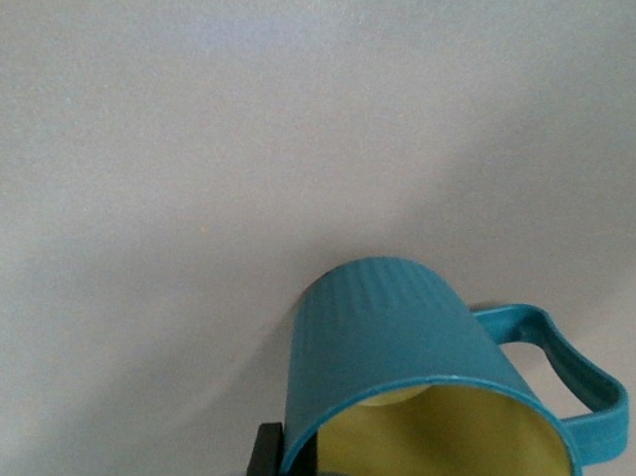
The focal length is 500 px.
Find the distance between the spot at pixel (362,323) and the camera. Use cm. 15cm
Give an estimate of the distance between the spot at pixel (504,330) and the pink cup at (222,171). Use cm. I can't see the pink cup here.
